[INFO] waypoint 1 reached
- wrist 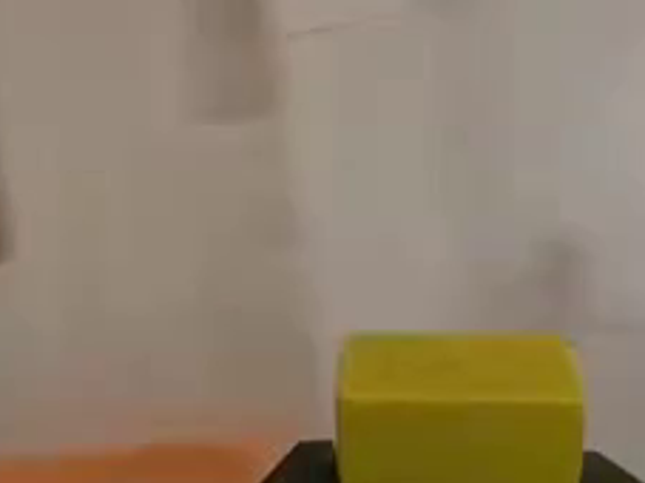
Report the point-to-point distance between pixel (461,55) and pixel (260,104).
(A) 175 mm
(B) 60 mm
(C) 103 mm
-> B
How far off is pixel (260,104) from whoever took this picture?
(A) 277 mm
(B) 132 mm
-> A
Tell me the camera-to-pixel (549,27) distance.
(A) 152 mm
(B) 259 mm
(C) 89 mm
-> B
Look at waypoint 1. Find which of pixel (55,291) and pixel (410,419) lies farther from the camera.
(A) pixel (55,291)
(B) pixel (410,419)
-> A
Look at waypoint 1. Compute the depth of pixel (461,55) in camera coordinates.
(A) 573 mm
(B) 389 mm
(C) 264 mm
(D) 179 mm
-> C
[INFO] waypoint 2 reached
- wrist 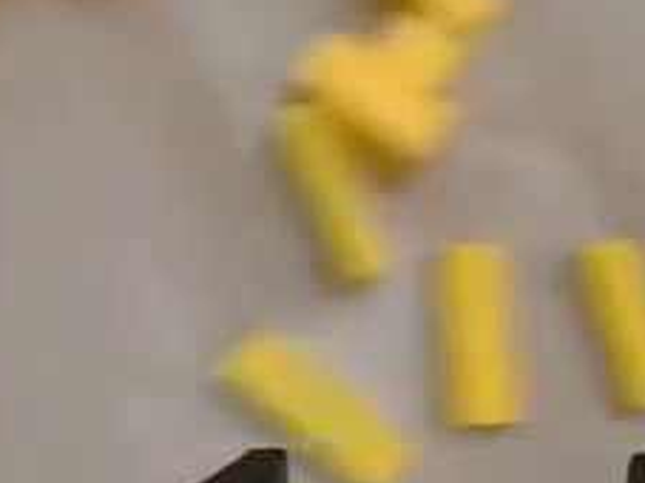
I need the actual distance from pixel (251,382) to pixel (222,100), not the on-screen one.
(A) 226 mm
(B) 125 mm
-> B
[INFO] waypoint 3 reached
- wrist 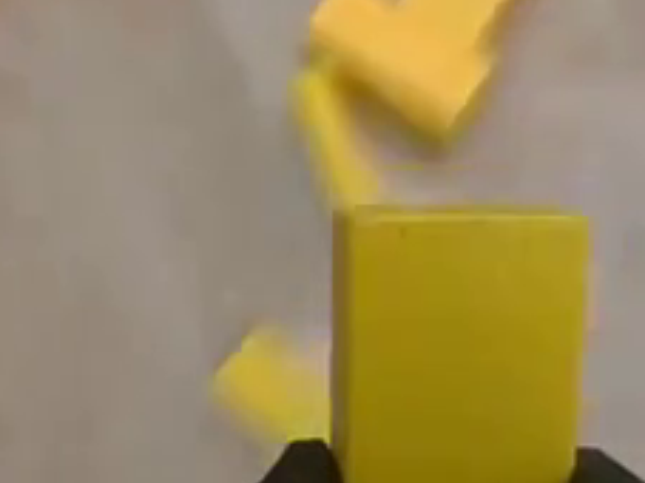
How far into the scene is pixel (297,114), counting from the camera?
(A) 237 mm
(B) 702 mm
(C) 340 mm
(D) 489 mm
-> C
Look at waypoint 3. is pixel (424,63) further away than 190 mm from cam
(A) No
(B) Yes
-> B
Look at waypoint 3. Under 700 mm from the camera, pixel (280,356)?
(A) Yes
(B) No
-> A
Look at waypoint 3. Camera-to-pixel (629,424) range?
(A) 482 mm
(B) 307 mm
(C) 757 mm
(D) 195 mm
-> B
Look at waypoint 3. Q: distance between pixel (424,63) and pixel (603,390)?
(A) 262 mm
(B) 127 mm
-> B
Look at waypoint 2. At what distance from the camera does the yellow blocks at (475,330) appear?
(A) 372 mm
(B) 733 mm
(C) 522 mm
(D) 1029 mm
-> A
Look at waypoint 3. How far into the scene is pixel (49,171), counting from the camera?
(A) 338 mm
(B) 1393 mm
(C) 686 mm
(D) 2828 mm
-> A
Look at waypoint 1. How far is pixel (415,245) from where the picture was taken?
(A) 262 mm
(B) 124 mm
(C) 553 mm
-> A
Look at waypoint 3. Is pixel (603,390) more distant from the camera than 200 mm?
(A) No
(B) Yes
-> B
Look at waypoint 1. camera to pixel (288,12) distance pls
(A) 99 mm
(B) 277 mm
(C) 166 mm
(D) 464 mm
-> B
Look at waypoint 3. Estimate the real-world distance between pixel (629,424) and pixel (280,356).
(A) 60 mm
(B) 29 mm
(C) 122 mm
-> C
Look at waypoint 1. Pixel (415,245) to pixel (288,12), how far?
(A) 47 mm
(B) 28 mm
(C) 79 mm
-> C
